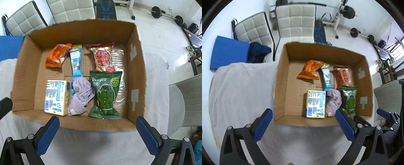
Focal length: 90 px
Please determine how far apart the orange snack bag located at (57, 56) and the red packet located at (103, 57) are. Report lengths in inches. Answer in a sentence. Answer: The distance separating the orange snack bag located at (57, 56) and the red packet located at (103, 57) is roughly 5.5in.
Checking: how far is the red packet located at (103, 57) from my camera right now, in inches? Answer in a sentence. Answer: Relative to the camera, the red packet located at (103, 57) sits at a depth of 9.9in.
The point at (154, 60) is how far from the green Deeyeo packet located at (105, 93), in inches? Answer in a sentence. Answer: The point at (154, 60) lies at a distance from the green Deeyeo packet located at (105, 93) of about 9.1in.
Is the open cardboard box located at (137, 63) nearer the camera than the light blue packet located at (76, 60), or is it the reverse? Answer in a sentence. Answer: Between the open cardboard box located at (137, 63) and the light blue packet located at (76, 60), the lens is nearest to the open cardboard box.
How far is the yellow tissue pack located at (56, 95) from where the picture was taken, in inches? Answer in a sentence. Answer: The camera sees the yellow tissue pack located at (56, 95) at a depth of 8.4in.
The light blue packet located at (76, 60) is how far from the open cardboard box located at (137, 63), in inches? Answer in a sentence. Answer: The segment joining the open cardboard box located at (137, 63) and the light blue packet located at (76, 60) has a length of 6.5in.
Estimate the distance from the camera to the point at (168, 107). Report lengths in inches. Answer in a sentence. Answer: The estimated depth of the point at (168, 107) from the camera is 10.2in.
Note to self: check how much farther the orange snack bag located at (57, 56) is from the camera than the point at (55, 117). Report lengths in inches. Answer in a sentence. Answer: Measured from the camera, the orange snack bag located at (57, 56) sits behind the point at (55, 117) by 6.3in.
